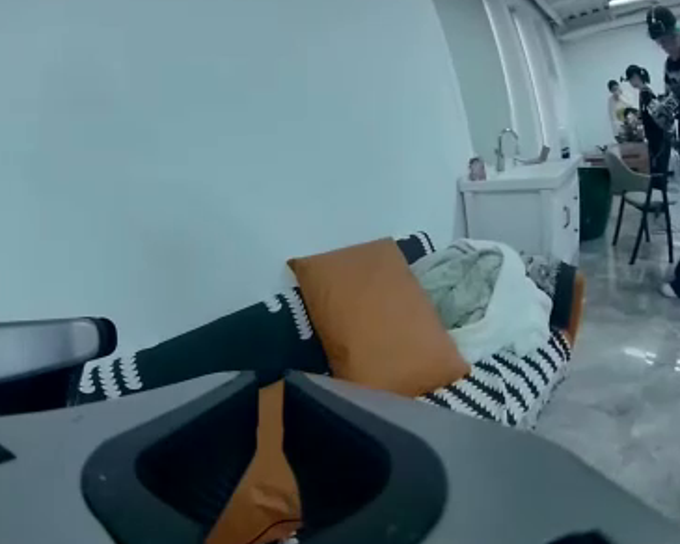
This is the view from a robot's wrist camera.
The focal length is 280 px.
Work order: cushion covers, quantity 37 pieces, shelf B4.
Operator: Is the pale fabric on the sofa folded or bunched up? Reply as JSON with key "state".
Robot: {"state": "bunched up"}
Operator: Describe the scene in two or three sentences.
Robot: A gripper is in the foreground, facing a sofa against a pale wall with a cushion, a striped cover and light bunched fabric on it. Beyond the sofa are a white sink cabinet, a chair and a shiny grey floor. A few people are in the background at the right.
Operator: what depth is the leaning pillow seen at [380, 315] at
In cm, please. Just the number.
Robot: 82.3
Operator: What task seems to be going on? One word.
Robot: Tidying
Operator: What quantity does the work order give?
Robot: The work order gives a quantity of 37 pieces.
